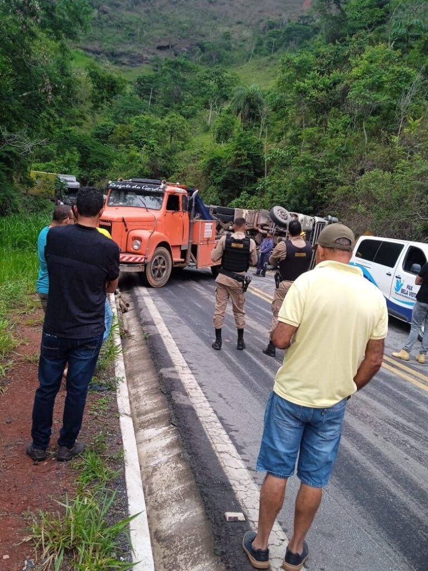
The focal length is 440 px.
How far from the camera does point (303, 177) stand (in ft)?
70.8

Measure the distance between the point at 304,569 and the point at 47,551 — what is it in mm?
1442

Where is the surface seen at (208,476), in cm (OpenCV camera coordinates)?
(-4, 144, 332)

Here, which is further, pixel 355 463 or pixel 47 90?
pixel 47 90

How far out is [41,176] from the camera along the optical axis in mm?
25969

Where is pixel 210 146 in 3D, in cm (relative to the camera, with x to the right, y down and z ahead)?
(-31, -1182, 3753)

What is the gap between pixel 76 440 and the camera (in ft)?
11.2

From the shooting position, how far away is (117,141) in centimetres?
4684

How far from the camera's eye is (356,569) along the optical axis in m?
2.58

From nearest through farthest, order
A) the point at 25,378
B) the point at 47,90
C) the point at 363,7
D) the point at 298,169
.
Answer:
1. the point at 25,378
2. the point at 47,90
3. the point at 298,169
4. the point at 363,7

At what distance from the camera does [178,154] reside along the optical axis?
1597 inches

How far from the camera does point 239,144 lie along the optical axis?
29.5 metres

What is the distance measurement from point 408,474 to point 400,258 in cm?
680

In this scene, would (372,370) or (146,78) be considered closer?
(372,370)

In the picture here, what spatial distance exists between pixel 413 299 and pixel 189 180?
29014 millimetres

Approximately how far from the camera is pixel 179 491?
3.18 m

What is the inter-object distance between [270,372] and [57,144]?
58.9 feet

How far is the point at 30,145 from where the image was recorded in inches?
555

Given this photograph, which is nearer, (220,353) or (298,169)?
(220,353)

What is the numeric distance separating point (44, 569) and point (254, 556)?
1126 mm

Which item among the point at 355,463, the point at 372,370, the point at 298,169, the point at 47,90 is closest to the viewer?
the point at 372,370

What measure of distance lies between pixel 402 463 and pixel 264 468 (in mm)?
1980

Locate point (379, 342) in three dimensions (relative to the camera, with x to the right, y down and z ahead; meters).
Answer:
(0.89, 0.31, 2.38)
